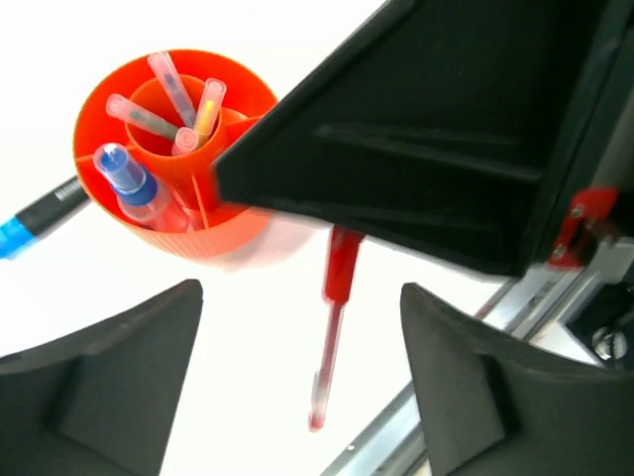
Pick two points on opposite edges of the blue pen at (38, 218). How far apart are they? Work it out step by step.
Real size: about 2.8 cm
Opposite edges: (29, 204), (48, 232)
Size in pixels = sqrt((48 - 29)^2 + (232 - 204)^2) = 34 px
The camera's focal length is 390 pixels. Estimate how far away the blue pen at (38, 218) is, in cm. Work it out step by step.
Distance = focal length * real size / size in pixels = 390 * 2.8 / 34 = 32.1 cm
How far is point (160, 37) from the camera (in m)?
0.400
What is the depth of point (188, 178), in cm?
25.9
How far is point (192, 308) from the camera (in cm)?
14.1
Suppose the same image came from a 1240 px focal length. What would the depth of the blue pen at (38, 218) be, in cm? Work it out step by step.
Distance = focal length * real size / size in pixels = 1240 * 2.8 / 34 = 102.1 cm
